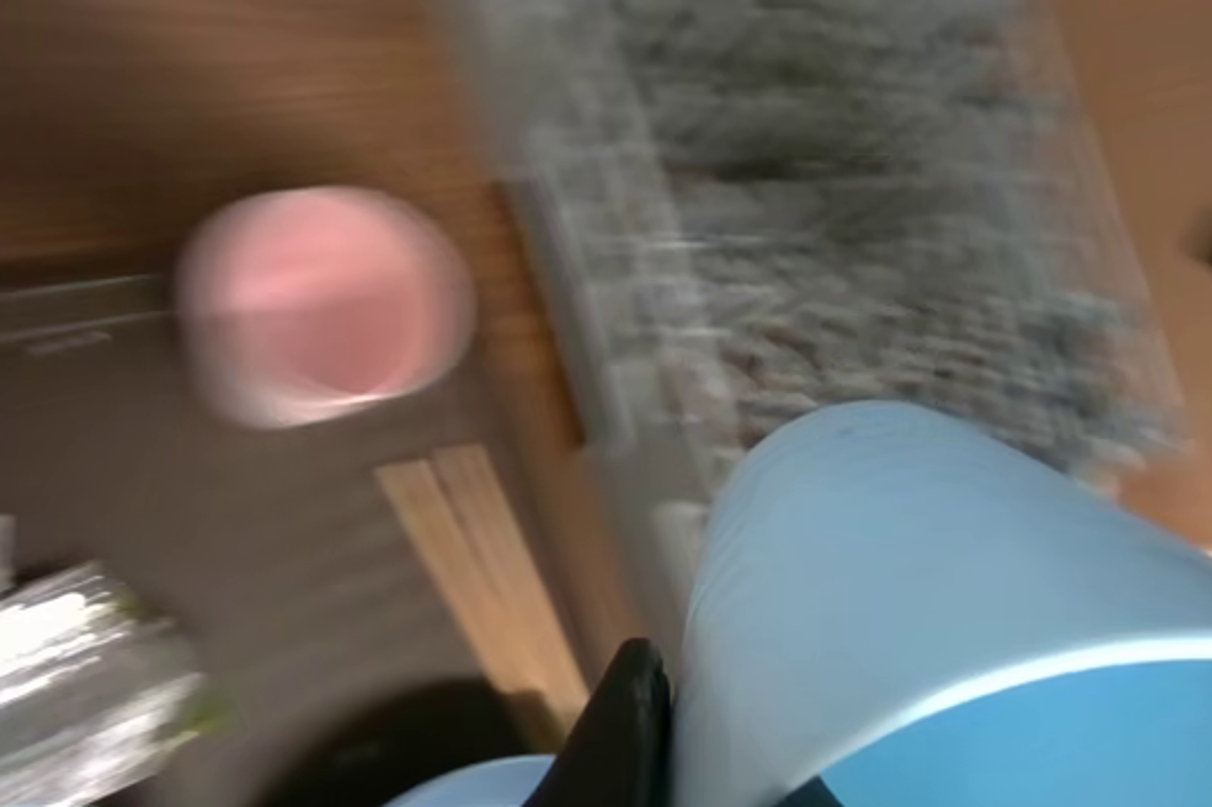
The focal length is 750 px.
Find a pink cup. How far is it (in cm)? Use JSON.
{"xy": [319, 307], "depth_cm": 26.0}
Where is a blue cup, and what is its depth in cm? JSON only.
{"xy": [975, 597], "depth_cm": 6.0}
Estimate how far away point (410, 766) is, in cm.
30.9
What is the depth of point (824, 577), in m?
0.07
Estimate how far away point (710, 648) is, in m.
0.08
